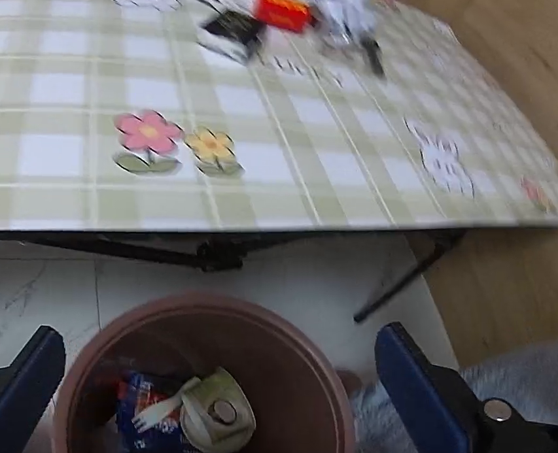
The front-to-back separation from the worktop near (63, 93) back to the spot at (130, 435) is 16.1 cm.
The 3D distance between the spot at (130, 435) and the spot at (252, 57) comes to 41.3 cm.
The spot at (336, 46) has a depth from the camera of 42.4 cm.
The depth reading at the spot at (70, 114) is 21.5 cm.
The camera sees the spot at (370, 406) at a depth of 45.6 cm.
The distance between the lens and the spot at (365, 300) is 89.1 cm.
